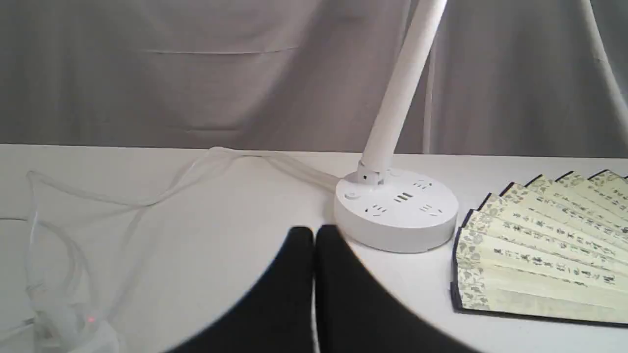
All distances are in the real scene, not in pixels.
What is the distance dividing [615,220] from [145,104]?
4.414 ft

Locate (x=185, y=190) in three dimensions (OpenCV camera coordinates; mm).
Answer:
(-161, 52, 577)

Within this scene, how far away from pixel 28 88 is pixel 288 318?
66.39 inches

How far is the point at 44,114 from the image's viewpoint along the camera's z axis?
58.90 inches

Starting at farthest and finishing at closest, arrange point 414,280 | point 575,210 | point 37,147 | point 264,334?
point 37,147 → point 575,210 → point 414,280 → point 264,334

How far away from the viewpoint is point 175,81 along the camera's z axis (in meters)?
1.464

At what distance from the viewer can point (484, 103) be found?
144.3 cm

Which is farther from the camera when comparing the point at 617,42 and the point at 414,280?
the point at 617,42

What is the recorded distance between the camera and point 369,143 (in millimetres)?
525

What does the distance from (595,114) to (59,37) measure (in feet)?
5.712

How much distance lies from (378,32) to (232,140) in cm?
60.6

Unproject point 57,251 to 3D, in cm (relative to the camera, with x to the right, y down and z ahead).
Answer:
(-25.7, 10.3, 45.4)

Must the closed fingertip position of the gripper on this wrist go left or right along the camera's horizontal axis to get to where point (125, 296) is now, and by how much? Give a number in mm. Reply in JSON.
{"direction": "left", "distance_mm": 166}

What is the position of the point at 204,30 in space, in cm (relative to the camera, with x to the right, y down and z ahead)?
(-33.0, -38.2, 140.8)

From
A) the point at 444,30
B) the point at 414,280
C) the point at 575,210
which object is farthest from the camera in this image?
the point at 444,30

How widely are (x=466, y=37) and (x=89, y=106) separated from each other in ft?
4.080

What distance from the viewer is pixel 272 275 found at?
88 millimetres

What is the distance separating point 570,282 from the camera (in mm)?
430

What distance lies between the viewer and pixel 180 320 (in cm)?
37.5

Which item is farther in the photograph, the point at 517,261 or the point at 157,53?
the point at 157,53

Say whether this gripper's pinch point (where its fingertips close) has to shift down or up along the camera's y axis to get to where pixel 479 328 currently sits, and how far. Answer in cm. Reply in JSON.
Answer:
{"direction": "down", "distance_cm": 12.2}

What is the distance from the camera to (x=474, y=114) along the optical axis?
1457 millimetres

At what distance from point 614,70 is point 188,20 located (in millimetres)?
1351

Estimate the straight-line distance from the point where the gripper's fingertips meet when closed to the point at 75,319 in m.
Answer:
0.269

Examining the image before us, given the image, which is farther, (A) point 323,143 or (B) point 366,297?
(A) point 323,143

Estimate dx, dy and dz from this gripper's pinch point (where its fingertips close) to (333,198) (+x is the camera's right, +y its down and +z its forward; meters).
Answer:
(0.030, 0.033, 0.449)

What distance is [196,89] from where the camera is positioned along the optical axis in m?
1.471
